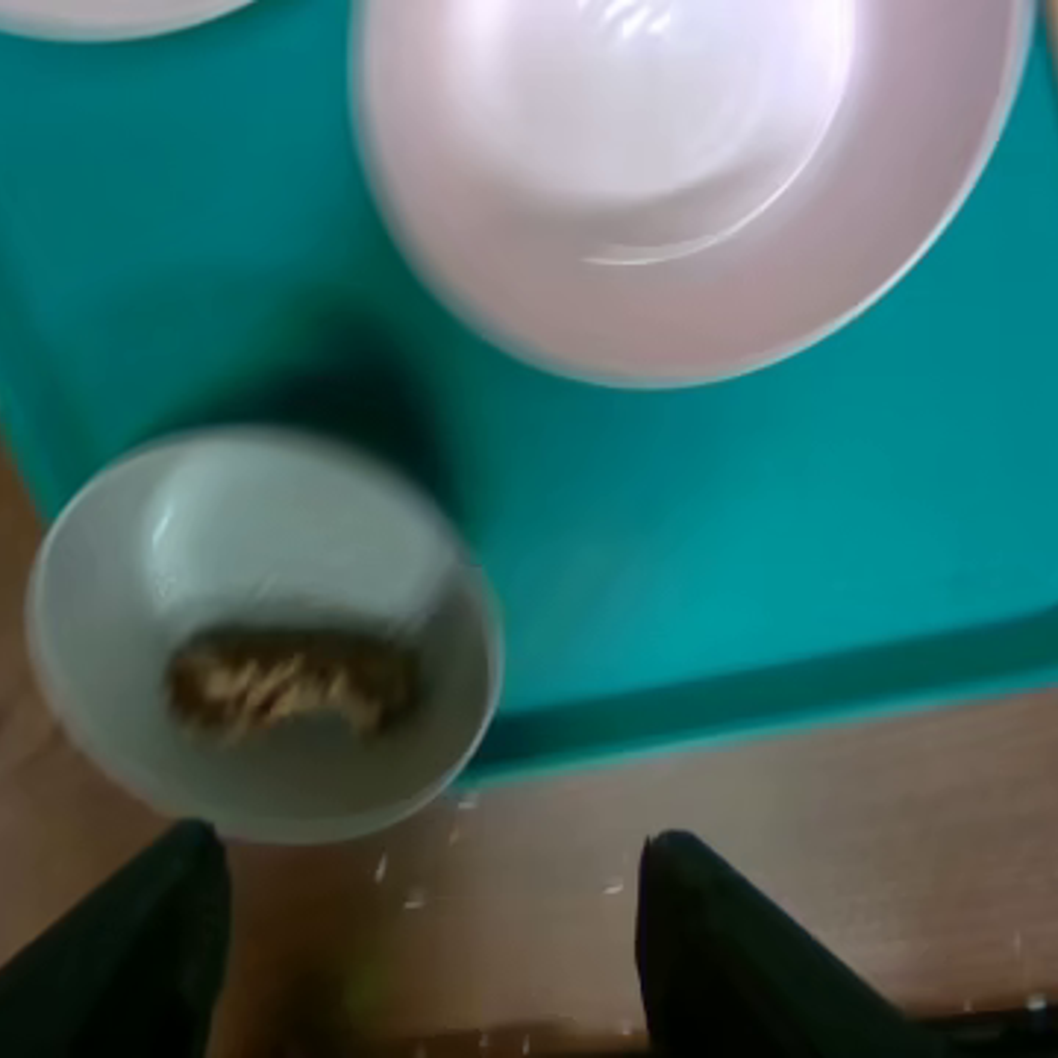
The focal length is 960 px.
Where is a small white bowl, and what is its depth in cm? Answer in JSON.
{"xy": [254, 527], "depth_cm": 27.4}
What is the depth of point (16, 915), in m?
0.366
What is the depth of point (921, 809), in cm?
30.3
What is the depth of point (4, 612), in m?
0.303
